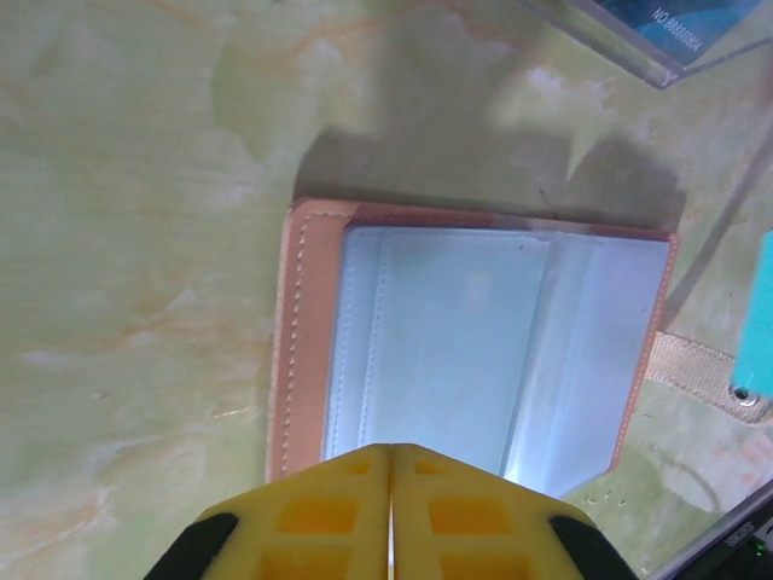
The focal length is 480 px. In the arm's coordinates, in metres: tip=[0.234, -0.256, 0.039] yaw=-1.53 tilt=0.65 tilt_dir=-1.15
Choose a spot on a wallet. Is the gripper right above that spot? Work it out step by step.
Wallet: at (481, 337)
Spot straight below the gripper: (346, 399)
Error right in the picture ≈ 0.039 m
Error up in the picture ≈ 0.007 m
Picture right, in the arm's axes = (cos(yaw), sin(yaw)) = (cos(-1.53), sin(-1.53)) = (0.041, -0.999)
Picture up, in the arm's axes = (-sin(yaw), cos(yaw)) = (0.999, 0.041)
Move = error right × picture right + error up × picture up = 0.039 × (0.041, -0.999) + 0.007 × (0.999, 0.041) = (0.009, -0.039) m
Goal = tip + move = (0.234, -0.256) + (0.009, -0.039) = (0.243, -0.295) m
Distance to move = √(0.009² + (-0.039)²) = 0.040 m
Lined up (within 0.02 m)? 0.040 ≥ 0.02, so no
